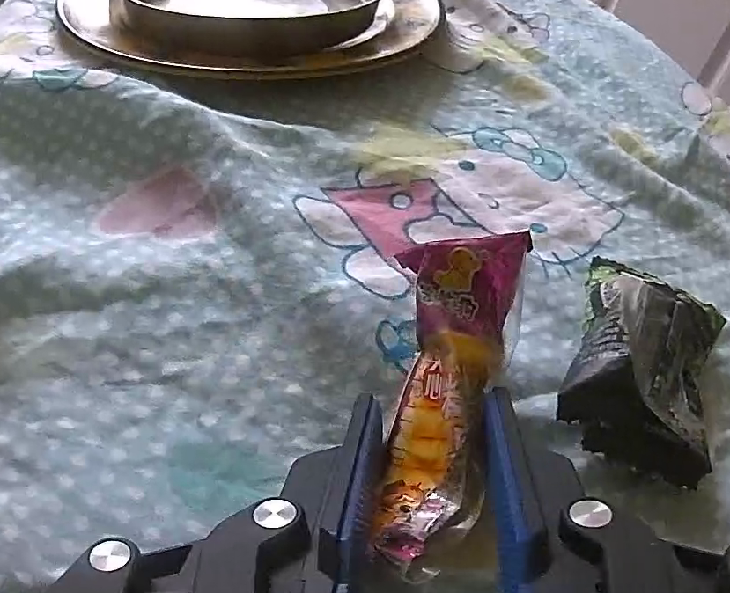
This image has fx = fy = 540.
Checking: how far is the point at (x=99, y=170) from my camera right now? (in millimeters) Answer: ~156 millimeters
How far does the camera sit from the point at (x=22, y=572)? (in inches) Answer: ~3.5 inches
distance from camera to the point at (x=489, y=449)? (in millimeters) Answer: ~103 millimeters
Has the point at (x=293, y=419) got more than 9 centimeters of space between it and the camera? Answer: yep
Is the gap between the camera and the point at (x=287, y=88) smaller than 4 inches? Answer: nope
